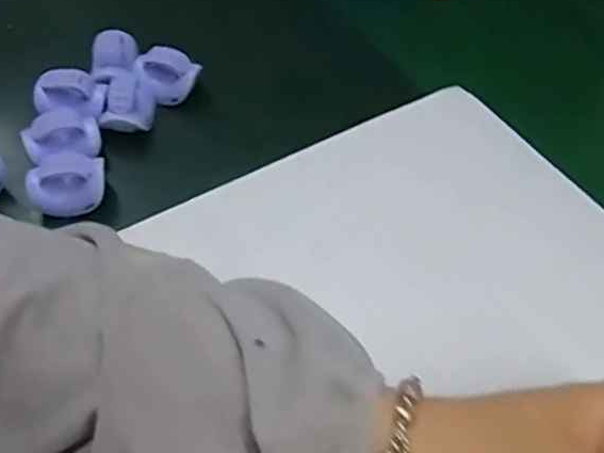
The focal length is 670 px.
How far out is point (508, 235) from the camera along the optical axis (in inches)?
24.16

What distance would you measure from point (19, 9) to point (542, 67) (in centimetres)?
115.3

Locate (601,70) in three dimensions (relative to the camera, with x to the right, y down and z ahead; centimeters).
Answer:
(64.5, -33.5, 144.4)

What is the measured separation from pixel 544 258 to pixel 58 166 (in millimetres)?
435

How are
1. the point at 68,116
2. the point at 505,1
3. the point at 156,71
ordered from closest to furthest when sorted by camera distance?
1. the point at 68,116
2. the point at 156,71
3. the point at 505,1

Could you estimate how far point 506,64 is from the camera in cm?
148.0

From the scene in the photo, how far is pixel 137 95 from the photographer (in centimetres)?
40.2

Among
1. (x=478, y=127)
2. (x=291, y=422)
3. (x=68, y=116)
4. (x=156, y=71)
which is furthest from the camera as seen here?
(x=478, y=127)

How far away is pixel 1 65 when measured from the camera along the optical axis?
0.695 metres

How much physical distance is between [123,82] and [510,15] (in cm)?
122.6

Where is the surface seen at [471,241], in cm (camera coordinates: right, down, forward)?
(15.7, 1.4, 62.1)

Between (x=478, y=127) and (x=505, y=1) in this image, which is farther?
(x=505, y=1)

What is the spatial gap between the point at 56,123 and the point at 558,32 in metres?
1.304

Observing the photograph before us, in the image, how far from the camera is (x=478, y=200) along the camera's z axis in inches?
23.88

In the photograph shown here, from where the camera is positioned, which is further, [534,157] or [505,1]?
[505,1]

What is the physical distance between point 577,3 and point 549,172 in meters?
0.978

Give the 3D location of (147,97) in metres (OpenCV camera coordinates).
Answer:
(-0.094, -0.078, 0.409)

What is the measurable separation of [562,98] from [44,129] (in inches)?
52.77

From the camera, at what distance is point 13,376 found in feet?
0.815

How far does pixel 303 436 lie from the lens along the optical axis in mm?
235

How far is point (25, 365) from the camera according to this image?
24.8 centimetres

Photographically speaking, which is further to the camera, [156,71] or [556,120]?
[556,120]

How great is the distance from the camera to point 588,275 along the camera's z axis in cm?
60.1
